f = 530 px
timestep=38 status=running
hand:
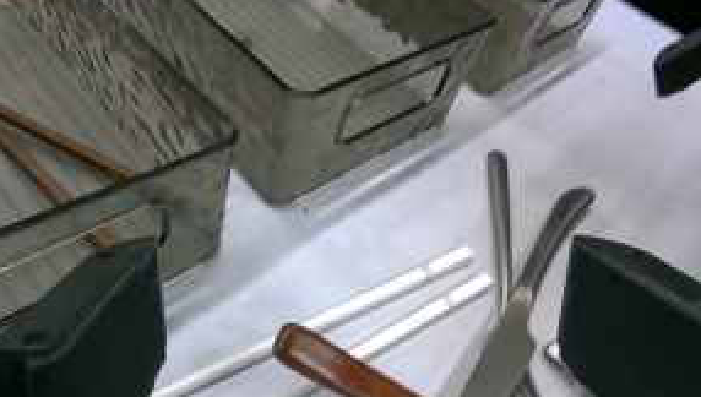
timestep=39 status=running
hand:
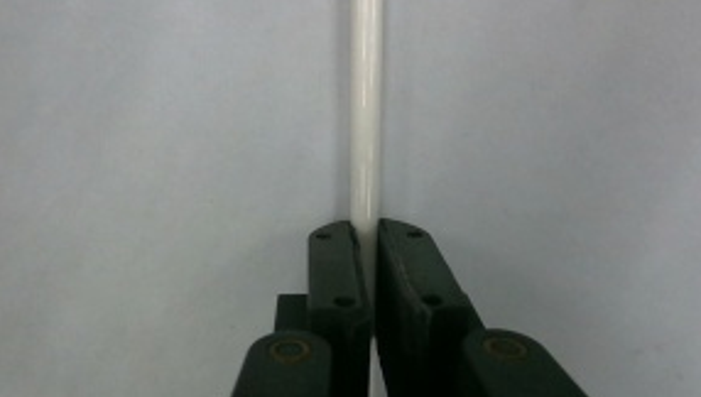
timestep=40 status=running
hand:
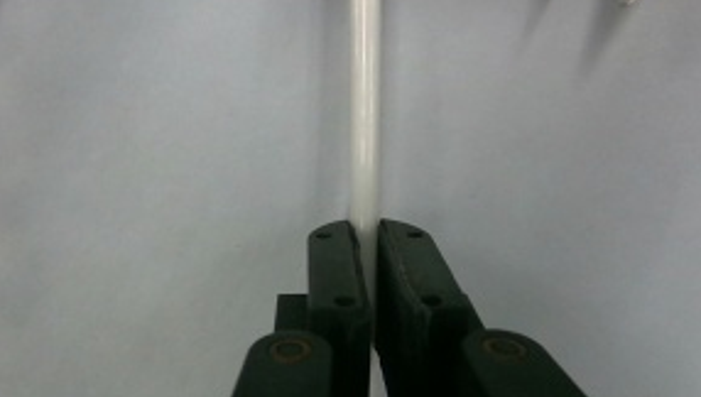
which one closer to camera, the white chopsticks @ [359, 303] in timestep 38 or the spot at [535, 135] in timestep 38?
It's the white chopsticks @ [359, 303] in timestep 38.
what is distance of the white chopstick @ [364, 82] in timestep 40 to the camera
That's 113 millimeters.
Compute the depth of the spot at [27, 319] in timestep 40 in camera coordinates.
I'd estimate 111 millimeters.
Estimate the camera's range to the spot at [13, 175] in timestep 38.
About 252 millimeters from the camera.
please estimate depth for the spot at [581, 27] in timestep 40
It's about 118 millimeters away.
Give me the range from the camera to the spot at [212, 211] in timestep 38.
It's about 224 millimeters away.
